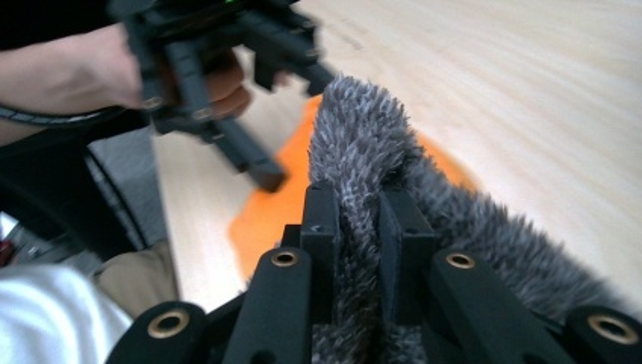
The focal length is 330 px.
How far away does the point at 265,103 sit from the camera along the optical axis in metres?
0.362

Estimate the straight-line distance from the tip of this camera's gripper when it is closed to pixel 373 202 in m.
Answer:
0.025

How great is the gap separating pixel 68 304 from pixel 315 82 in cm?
31.0

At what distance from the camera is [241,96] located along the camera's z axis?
22.7 cm

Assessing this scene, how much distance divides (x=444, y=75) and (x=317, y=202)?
0.983 feet

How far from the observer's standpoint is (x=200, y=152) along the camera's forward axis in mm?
333

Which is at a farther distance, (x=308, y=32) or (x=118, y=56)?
(x=118, y=56)

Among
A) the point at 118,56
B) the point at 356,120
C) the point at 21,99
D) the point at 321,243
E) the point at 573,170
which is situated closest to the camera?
the point at 321,243

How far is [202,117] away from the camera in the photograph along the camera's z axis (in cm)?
14.9

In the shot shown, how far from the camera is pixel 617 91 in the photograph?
0.892ft

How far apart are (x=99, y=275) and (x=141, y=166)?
1.257m

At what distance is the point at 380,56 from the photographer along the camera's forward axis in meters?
0.376

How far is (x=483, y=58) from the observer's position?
13.23 inches

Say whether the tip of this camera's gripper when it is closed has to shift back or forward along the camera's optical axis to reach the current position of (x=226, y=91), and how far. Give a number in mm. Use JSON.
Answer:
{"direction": "forward", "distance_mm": 101}

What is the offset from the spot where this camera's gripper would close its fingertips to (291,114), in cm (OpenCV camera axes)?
(-3.9, -7.6, 22.8)

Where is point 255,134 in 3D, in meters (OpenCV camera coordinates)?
(-0.066, -0.048, 0.333)

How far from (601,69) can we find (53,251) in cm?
161.4

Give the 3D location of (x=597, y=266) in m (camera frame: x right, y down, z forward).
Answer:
(0.162, 0.049, 0.191)

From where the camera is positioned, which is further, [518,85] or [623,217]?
[518,85]

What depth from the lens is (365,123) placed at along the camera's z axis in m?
0.095

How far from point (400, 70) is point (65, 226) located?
0.497 m

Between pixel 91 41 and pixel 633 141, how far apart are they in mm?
393

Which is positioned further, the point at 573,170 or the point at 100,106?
the point at 100,106

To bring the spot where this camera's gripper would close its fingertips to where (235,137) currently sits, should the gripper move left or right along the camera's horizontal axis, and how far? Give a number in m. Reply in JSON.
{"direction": "left", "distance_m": 0.047}

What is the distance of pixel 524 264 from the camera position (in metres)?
0.089

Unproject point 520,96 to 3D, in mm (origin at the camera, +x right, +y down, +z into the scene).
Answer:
(177, -76, 291)

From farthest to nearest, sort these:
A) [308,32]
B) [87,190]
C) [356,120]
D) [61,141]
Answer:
[87,190]
[61,141]
[308,32]
[356,120]
